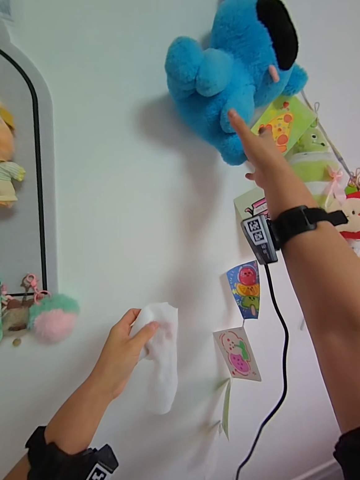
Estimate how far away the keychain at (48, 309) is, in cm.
43.4
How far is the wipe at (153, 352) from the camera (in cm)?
33.8
